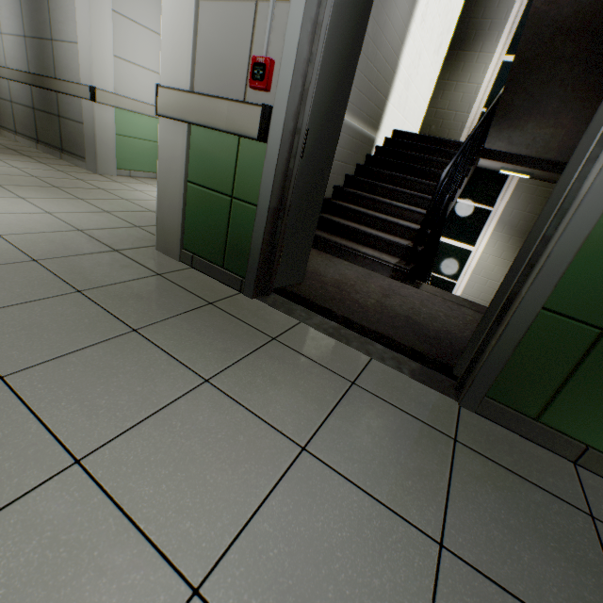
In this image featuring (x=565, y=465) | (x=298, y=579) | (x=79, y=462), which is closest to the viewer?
(x=298, y=579)

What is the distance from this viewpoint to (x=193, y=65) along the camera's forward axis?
185 cm

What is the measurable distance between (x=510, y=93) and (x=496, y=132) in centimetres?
65

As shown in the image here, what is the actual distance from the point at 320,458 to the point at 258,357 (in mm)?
596

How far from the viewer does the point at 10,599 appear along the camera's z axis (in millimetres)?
624

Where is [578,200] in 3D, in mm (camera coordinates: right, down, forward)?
(1065, -390, 1161)

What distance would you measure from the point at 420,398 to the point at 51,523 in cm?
146

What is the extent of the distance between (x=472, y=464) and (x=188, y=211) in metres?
2.25

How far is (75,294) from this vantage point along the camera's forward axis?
1.65 meters

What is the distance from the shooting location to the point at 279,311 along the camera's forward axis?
202cm

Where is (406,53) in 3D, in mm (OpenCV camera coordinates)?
(1575, -3722, 4520)

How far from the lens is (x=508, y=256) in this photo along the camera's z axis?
6.44 meters

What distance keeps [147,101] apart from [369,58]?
352cm

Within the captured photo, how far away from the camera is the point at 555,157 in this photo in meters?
4.28

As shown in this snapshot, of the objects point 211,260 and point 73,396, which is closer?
point 73,396

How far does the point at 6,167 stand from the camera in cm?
376

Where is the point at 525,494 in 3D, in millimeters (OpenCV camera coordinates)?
(859, 740, 1157)

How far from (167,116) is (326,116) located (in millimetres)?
1059

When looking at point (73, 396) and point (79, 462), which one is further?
point (73, 396)

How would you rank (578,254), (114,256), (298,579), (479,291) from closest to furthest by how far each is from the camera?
(298,579)
(578,254)
(114,256)
(479,291)

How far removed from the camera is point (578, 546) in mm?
1015

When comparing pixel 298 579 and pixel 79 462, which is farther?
pixel 79 462

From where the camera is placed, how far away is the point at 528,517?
1069 millimetres
